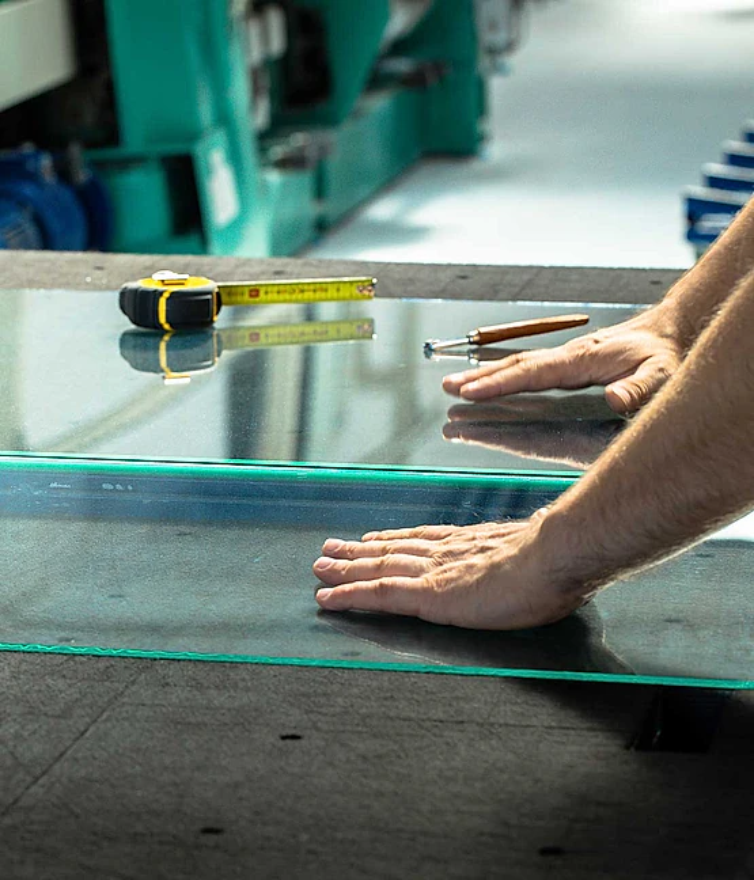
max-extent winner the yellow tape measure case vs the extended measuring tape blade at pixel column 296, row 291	The extended measuring tape blade.
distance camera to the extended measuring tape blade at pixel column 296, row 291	1.8 metres.
